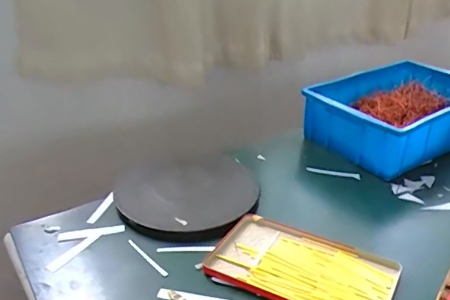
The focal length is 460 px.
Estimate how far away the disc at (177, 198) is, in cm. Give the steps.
Edge pixels: (117, 210), (259, 191)
Actual size ≈ 20.1 cm
Size in the image = √((259 − 117)² + (210 − 191)²) = 143 px
Depth = focal length × actual size ÷ size in the image = 460 × 20.1 ÷ 143 = 64.7 cm
